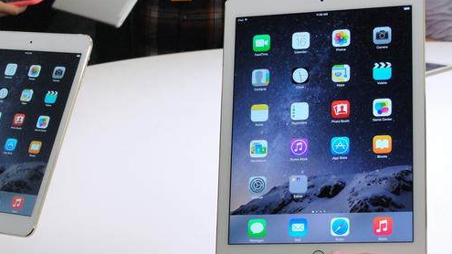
What is the true length of the dock at screen bottom at 320,228, not its size in pixels (inches)? Round it. Digits only. Answer: 6
How far does the camera sit from the dock at screen bottom at 320,228 (inches)? Round it. Digits only. Answer: 34
